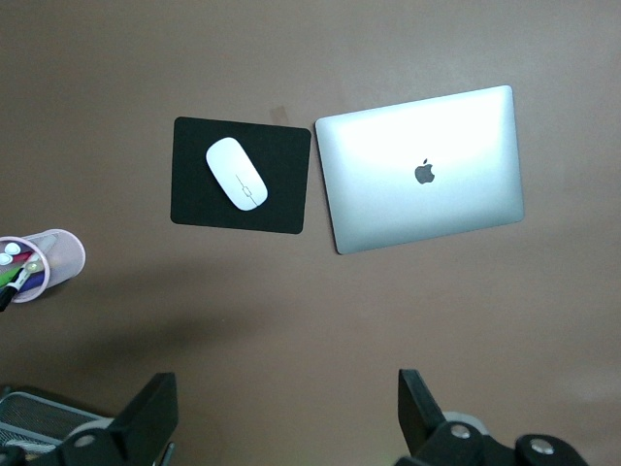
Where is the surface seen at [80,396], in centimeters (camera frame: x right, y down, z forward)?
(-39.1, 26.7, 62.3)

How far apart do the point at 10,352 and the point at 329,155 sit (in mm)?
606

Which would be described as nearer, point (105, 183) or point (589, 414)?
point (105, 183)

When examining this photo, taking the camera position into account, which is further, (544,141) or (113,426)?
(544,141)

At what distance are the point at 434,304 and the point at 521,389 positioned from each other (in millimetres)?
225

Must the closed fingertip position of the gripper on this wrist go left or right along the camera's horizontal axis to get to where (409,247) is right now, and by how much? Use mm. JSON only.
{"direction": "right", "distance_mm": 164}

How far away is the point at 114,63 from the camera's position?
54.6 cm

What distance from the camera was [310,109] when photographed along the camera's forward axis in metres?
0.564

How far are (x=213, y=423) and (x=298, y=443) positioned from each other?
14.9cm

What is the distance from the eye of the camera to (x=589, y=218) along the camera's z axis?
0.603m

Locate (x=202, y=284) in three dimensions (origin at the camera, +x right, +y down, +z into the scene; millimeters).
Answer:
(-178, 76, 601)

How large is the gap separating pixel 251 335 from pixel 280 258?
0.137 m

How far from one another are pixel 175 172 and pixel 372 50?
347 millimetres

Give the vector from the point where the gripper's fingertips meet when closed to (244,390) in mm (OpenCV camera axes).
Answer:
(-107, 196, 466)

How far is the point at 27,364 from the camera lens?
61.2cm

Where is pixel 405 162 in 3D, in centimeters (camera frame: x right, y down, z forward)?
(14.0, -11.4, 57.4)

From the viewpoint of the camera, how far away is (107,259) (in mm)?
590

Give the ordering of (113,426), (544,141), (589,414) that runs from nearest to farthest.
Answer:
1. (113,426)
2. (544,141)
3. (589,414)

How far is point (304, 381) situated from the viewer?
24.86 inches

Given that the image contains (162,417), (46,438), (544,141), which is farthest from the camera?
(544,141)

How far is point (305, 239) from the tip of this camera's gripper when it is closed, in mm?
434

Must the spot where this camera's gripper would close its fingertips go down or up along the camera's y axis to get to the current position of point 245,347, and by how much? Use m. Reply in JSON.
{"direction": "down", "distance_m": 0.119}

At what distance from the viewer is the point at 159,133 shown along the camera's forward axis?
22.16 inches

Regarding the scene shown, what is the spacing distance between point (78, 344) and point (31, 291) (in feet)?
0.471

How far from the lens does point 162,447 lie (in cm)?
13.4

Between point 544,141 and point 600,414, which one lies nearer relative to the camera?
point 544,141

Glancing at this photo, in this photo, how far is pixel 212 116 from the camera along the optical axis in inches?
22.10
